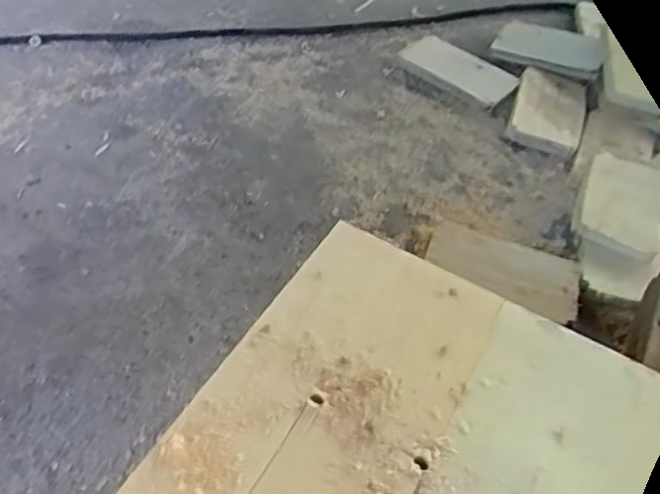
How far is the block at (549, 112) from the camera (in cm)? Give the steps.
Opposite edges: (560, 76), (538, 150)
Real span ≈ 9.3 cm
Apparent span = √((560 - 538)² + (150 - 76)²) = 77 px
Focal length ≈ 670 px
Depth = focal length × real span / apparent span = 670 × 9.3 / 77 = 80.9 cm
